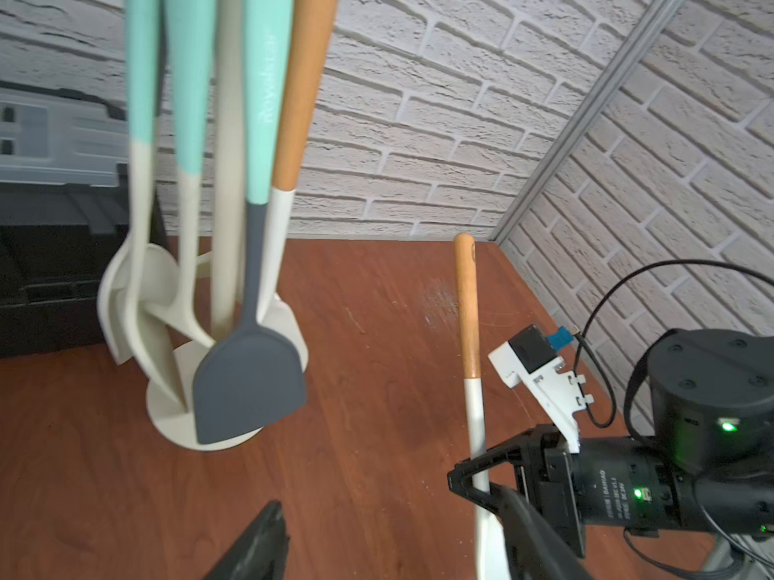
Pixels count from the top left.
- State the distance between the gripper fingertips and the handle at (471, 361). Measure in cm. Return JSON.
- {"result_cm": 20.8}
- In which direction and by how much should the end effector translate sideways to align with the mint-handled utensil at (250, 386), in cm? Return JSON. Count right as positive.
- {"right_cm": -12.2}
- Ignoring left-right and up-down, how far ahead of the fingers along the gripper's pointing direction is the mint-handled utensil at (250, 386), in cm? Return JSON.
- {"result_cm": 16.7}
